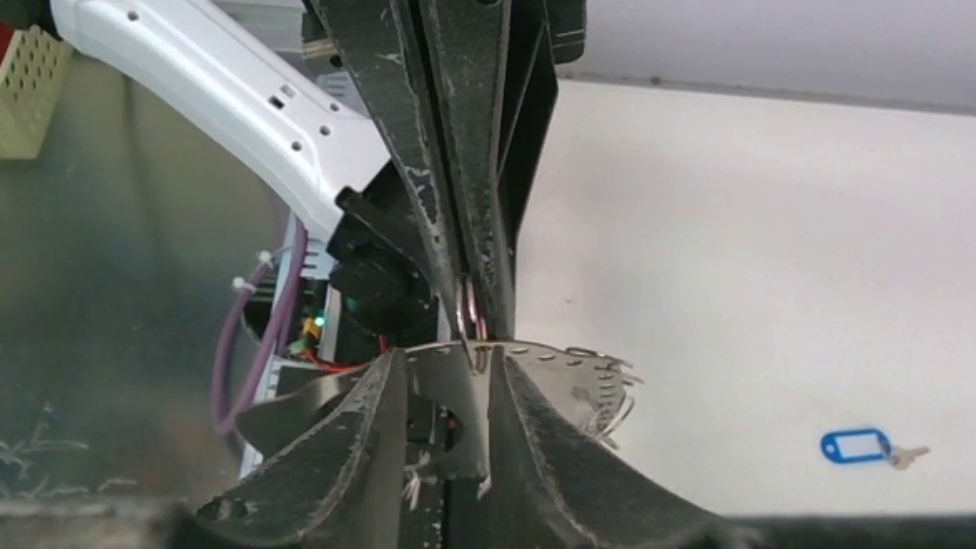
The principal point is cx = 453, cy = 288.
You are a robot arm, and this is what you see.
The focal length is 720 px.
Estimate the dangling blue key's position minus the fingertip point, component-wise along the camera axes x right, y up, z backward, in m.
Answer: [0.275, -0.092, -0.341]
